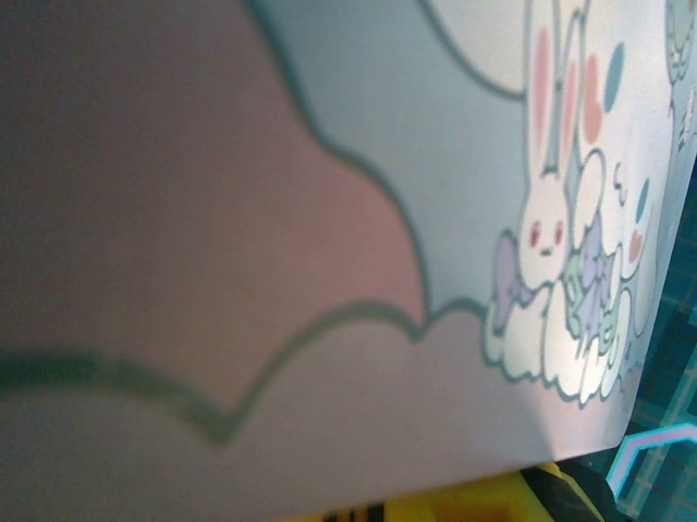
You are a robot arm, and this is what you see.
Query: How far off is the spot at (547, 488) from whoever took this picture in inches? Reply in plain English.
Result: The distance between the lens and the spot at (547, 488) is 2 inches.
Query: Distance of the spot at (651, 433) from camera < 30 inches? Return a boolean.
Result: True
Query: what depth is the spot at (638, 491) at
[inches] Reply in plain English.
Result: The camera is separated from the spot at (638, 491) by 20 inches.
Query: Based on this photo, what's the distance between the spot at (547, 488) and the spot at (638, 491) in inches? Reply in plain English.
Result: The spot at (638, 491) lies at a distance from the spot at (547, 488) of about 24 inches.
